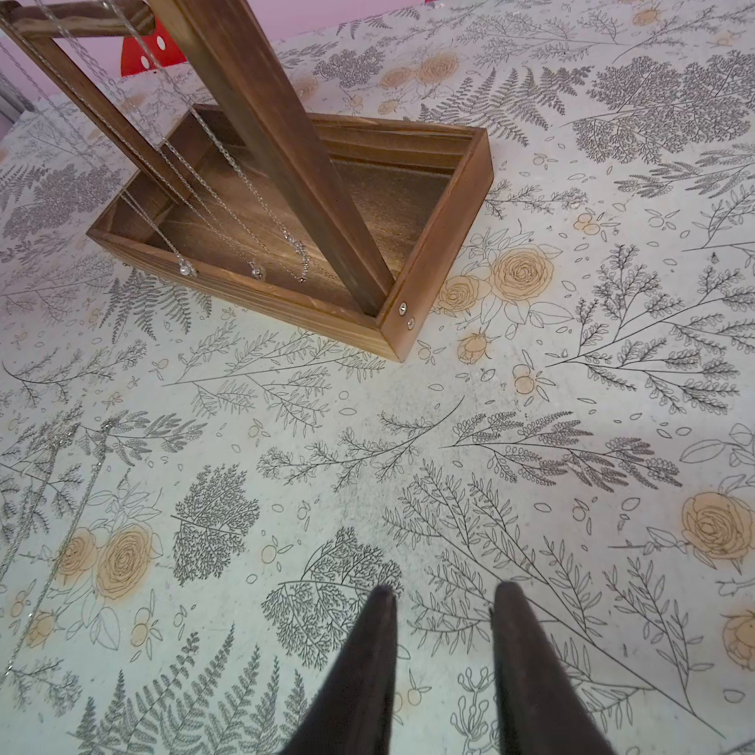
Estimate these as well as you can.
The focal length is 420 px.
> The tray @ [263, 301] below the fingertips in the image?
no
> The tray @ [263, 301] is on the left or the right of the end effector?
left
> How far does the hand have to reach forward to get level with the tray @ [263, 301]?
8.2 inches
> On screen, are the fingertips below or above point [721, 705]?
above
